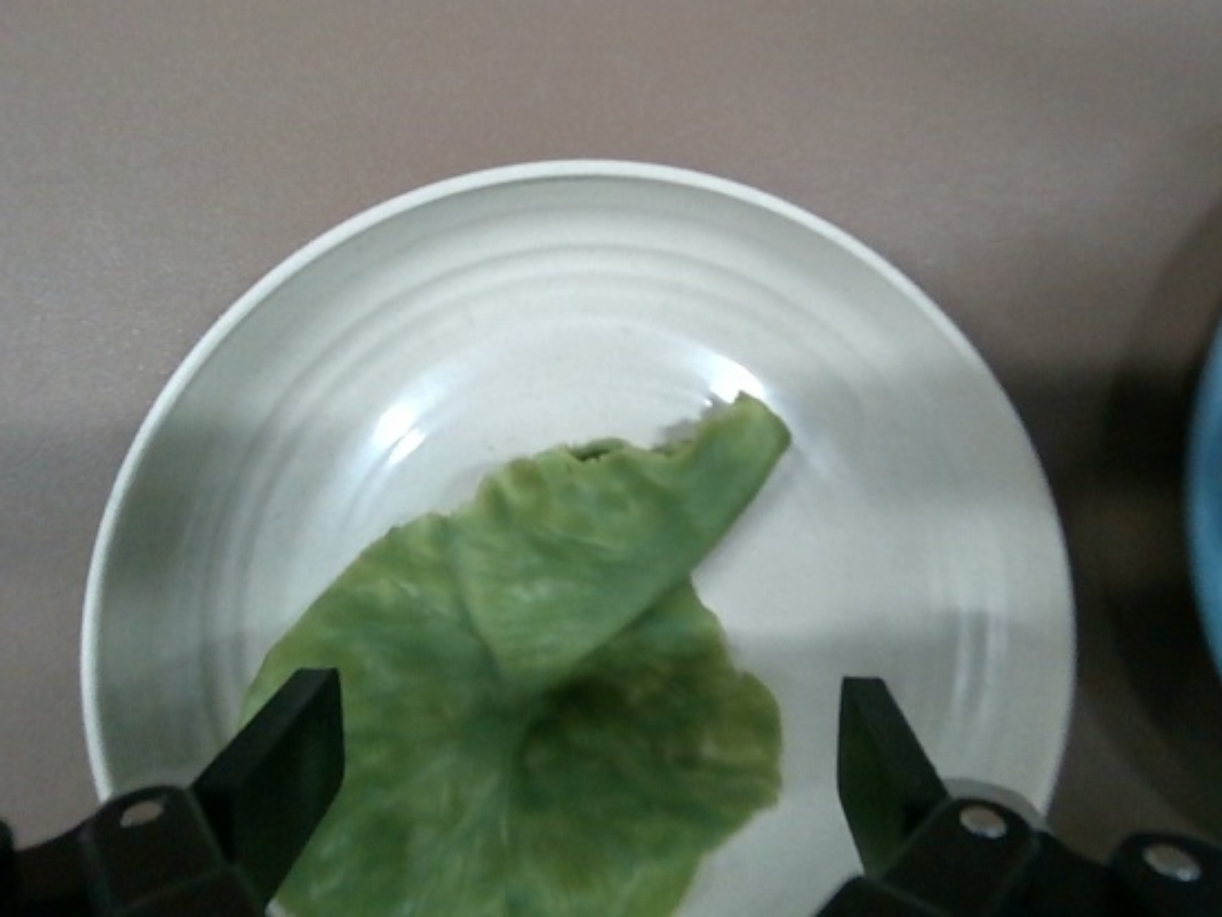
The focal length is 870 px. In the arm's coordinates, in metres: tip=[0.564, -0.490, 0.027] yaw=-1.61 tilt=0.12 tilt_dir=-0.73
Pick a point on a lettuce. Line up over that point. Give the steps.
Lettuce: at (530, 695)
Going straight down, the gripper lands at: (590, 692)
Error right in the picture ≈ -0.012 m
Error up in the picture ≈ 0.000 m
Picture right, in the arm's axes = (cos(yaw), sin(yaw)) = (cos(-1.61), sin(-1.61)) = (-0.039, -0.999)
Picture up, in the arm's axes = (-sin(yaw), cos(yaw)) = (0.999, -0.039)
Move = error right × picture right + error up × picture up = -0.012 × (-0.039, -0.999) + 0.000 × (0.999, -0.039) = (0.000, 0.012) m
New position = tip + move = (0.564, -0.490) + (0.000, 0.012) = (0.564, -0.478) m
Length of the move = √(0.000² + 0.012²) = 0.012 m
Lined up to begin with (within 0.02 m)? 0.012 < 0.02, so yes
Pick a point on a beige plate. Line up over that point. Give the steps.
Beige plate: at (862, 428)
Going straight down, the gripper lands at: (590, 692)
Error right in the picture ≈ 0.058 m
Error up in the picture ≈ 0.053 m
Picture right, in the arm's axes = (cos(yaw), sin(yaw)) = (cos(-1.61), sin(-1.61)) = (-0.039, -0.999)
Picture up, in the arm's axes = (-sin(yaw), cos(yaw)) = (0.999, -0.039)
Move = error right × picture right + error up × picture up = 0.058 × (-0.039, -0.999) + 0.053 × (0.999, -0.039) = (0.051, -0.060) m
New position = tip + move = (0.564, -0.490) + (0.051, -0.060) = (0.615, -0.550) m
Length of the move = √(0.051² + (-0.060)²) = 0.079 m
Lined up to begin with (within 0.02 m)? 0.079 ≥ 0.02, so no
